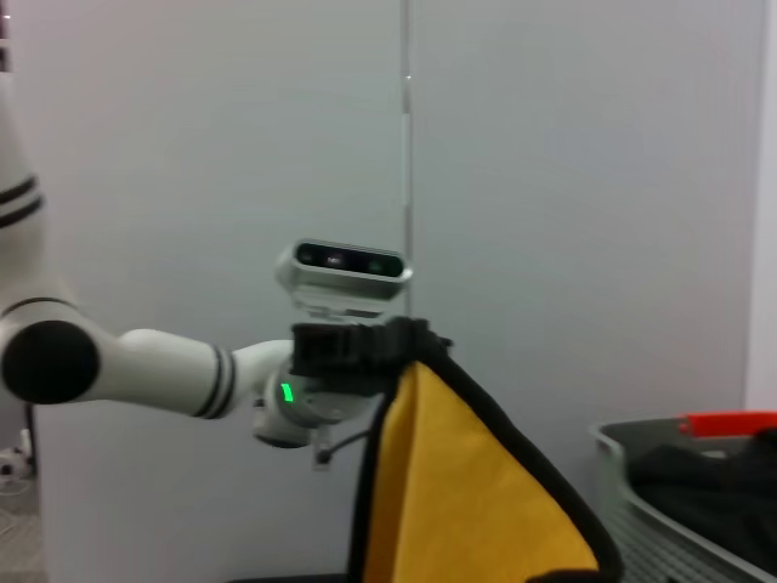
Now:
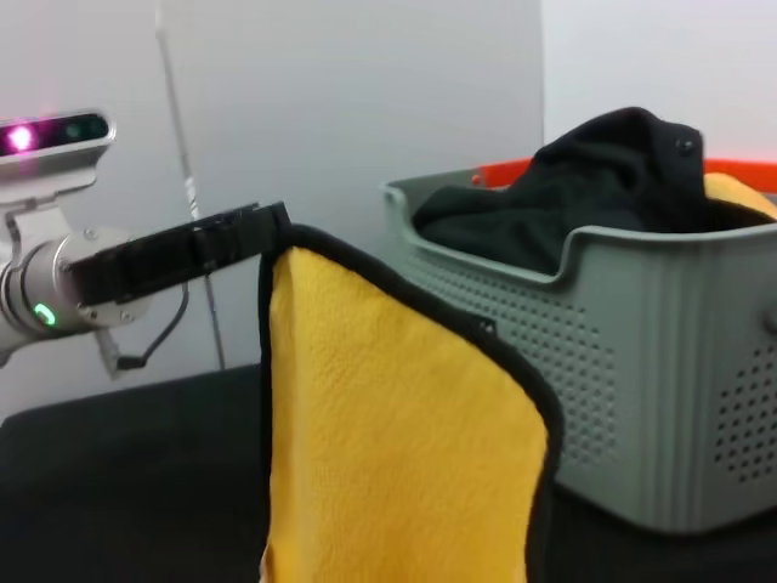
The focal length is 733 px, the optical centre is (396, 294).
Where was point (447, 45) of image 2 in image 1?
[659, 292]
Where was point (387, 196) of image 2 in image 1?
[602, 444]
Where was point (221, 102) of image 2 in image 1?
[448, 324]
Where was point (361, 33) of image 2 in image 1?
[580, 275]
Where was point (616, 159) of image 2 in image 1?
out of view
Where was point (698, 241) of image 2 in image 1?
out of view
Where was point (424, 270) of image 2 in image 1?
[636, 528]
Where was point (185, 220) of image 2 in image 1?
hidden
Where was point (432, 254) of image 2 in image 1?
[650, 518]
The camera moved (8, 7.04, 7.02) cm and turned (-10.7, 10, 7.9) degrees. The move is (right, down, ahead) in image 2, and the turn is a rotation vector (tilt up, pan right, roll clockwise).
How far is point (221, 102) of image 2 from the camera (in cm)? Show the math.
In image 1: (448, 324)
Lens distortion: small
With the camera's turn undone = (448, 324) rotated by (10.7, -10, -7.9) degrees = (314, 188)
Shift in x = 314 - 221 = 93 px
Pixels from centre = 314 - 396 = -82 px
Depth = (focal length · move right - pixels from centre · move ahead) / shift = (733 · 8 - (-82) · 7.02) / 93 = (5864 - (-575.64)) / 93 = 6439.64 / 93 = 69.2 cm
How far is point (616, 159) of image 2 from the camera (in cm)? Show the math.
In image 1: out of view, so can't triangulate
Estimated depth ≈ 49.2 cm
